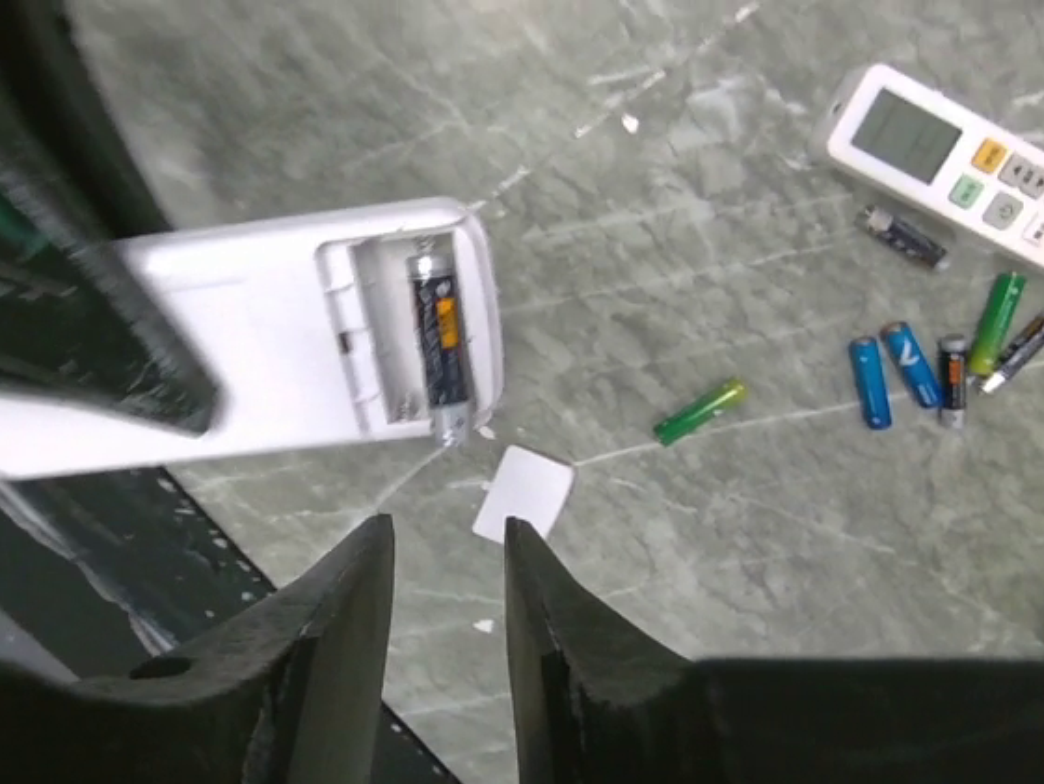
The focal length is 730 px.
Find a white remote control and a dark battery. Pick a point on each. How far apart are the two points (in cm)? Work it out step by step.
White remote control: at (897, 135), depth ≈ 27.5 cm
Dark battery: at (430, 269), depth ≈ 15.7 cm
Gap across the image ≈ 18.8 cm
Depth gap = 27.5 - 15.7 = 11.8 cm
Distance = √(gap across the image² + depth gap²) = √(18.8² + 11.8²) = 22.2 cm
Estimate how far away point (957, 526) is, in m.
0.361
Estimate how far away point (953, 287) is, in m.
0.316
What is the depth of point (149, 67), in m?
0.280
